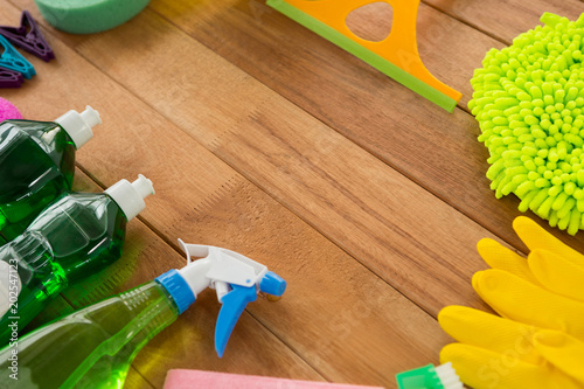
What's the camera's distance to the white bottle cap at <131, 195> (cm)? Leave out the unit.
77.1

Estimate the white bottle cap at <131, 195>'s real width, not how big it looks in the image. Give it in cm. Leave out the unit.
3.1

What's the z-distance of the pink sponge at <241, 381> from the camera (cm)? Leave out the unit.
73.3

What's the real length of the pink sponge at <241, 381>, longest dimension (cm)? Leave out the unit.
17.6

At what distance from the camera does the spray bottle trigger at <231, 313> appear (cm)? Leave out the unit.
73.7

